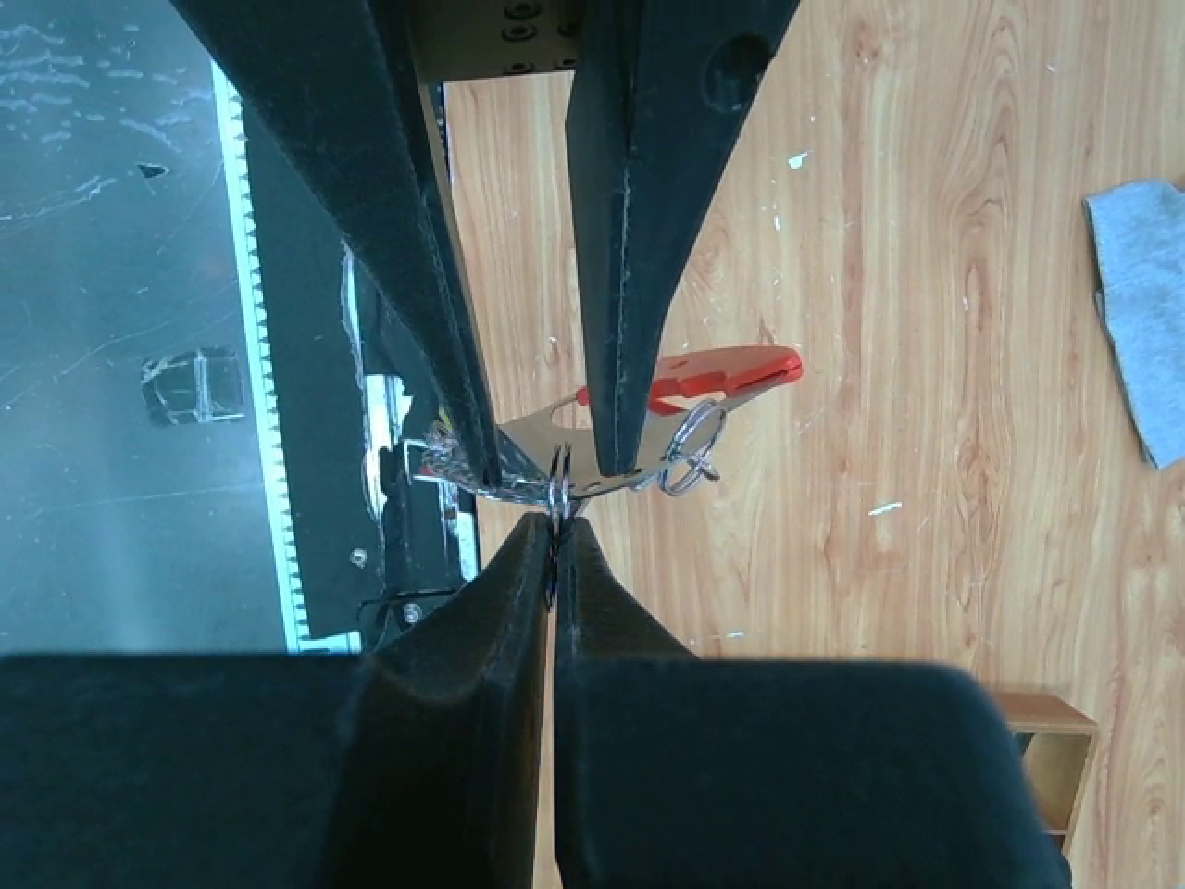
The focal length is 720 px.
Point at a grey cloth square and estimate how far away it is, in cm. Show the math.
Location: (1137, 217)
Edge pixels: (1135, 182), (1135, 419)
Size in the image = 419 - 182 = 237 px
Physical size ≈ 17.0 cm
Distance from the camera = focal length * physical size / size in the image = 720 * 17.0 / 237 = 51.6 cm
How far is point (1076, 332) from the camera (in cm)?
52.3
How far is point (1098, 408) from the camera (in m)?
0.54
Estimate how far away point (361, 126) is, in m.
0.08
